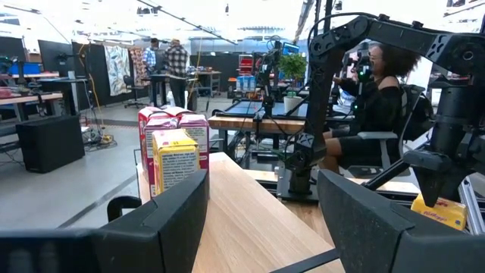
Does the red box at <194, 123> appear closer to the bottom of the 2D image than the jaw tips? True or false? False.
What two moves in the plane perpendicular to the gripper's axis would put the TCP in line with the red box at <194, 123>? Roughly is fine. The sideways and vertical offset from the gripper's axis to the red box at <194, 123> is 0.08 m left and 0.04 m down.
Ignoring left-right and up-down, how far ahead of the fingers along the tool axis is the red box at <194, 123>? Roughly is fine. About 0.24 m, forward only.
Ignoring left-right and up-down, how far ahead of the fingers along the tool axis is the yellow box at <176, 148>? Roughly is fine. About 0.13 m, forward only.
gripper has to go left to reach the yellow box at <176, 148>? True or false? true
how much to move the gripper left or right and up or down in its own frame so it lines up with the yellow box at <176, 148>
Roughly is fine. It's 0.08 m left and 0.04 m down in the gripper's frame.
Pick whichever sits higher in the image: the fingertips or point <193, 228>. The fingertips are higher in the image.
